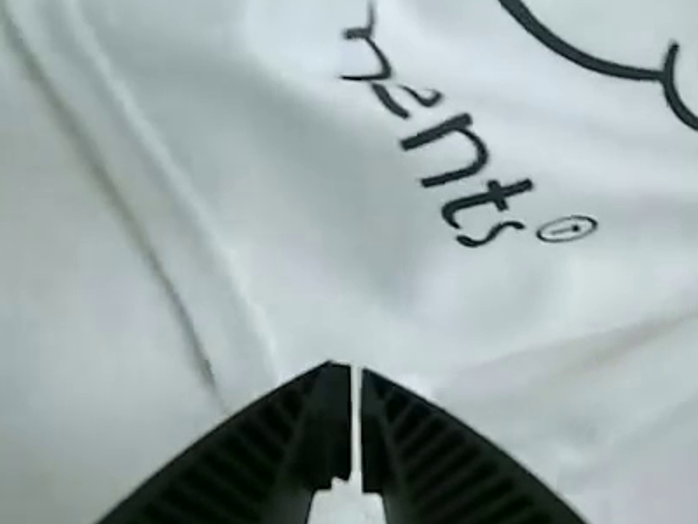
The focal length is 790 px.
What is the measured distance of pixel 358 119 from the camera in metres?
0.17

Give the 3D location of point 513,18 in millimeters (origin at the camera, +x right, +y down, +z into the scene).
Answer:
(33, -49, 159)

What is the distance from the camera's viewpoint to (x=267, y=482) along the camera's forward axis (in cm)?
10.4

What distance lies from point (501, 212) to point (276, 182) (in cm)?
5.0

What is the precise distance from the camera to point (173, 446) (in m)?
0.20

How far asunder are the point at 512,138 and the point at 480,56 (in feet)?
0.06

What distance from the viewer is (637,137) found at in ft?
0.54

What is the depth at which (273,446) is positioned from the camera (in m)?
0.11

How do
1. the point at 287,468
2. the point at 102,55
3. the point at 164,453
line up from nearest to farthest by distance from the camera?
the point at 287,468 → the point at 102,55 → the point at 164,453

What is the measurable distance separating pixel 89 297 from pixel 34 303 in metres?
0.01

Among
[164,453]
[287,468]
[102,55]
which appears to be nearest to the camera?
[287,468]

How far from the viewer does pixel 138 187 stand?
0.578ft

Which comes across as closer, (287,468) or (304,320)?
(287,468)

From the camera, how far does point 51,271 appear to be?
186 mm

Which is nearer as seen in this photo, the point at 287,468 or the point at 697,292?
the point at 287,468

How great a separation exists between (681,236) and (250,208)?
9.6cm

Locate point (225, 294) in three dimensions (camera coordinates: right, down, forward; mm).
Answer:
(-28, 8, 184)

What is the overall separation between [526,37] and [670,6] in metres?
0.03

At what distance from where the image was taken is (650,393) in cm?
18.6

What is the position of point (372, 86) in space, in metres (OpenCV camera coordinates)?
(0.005, -0.036, 0.164)

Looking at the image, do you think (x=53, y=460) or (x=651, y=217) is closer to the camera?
(x=651, y=217)

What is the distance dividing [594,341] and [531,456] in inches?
1.31

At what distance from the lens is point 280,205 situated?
0.17 m
